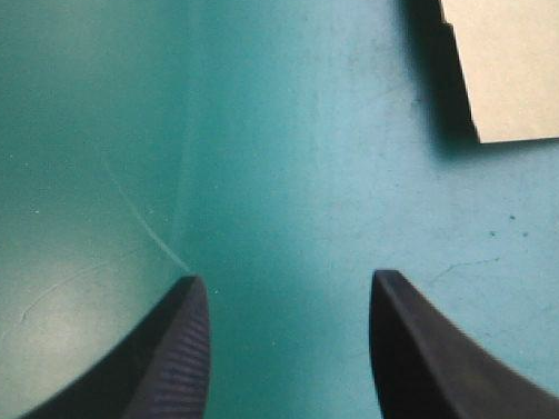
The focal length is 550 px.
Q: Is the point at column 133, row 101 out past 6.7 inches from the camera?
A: Yep.
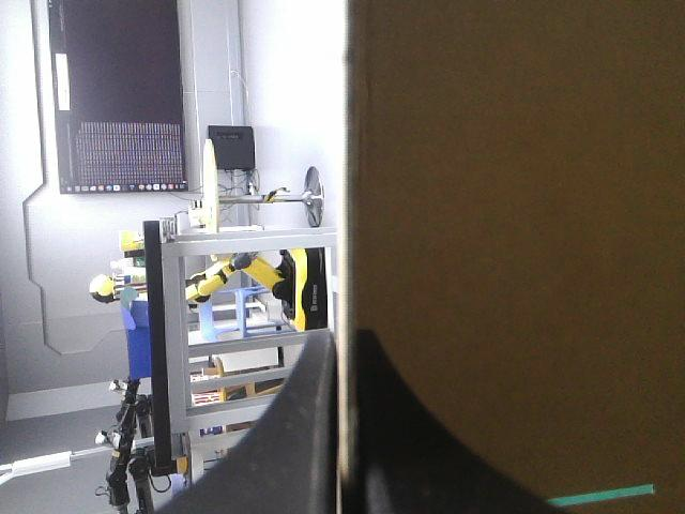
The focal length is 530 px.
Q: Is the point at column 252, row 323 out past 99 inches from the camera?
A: Yep.
